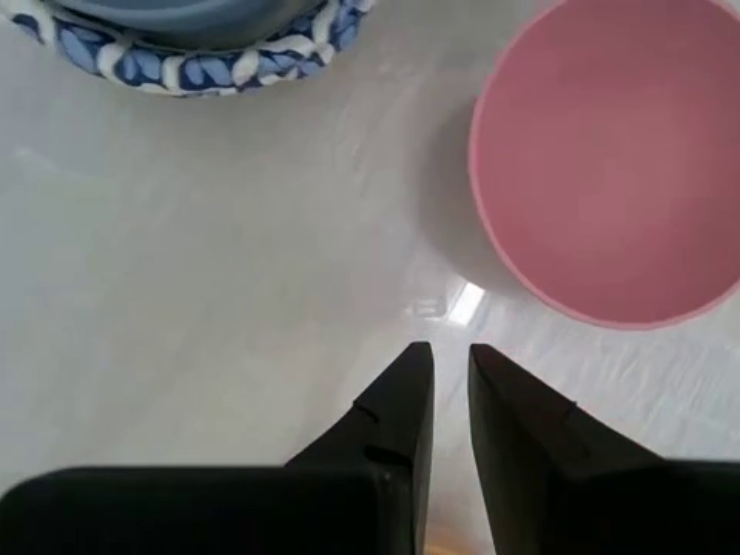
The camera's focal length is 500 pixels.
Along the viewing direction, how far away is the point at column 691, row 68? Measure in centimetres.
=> 23.4 centimeters.
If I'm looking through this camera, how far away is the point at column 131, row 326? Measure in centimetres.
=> 28.4 centimeters.
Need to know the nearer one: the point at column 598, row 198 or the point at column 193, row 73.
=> The point at column 193, row 73.
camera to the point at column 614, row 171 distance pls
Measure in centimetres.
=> 27.4 centimeters.
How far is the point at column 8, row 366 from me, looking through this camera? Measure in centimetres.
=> 28.0 centimeters.
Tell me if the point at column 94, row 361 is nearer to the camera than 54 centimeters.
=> Yep.
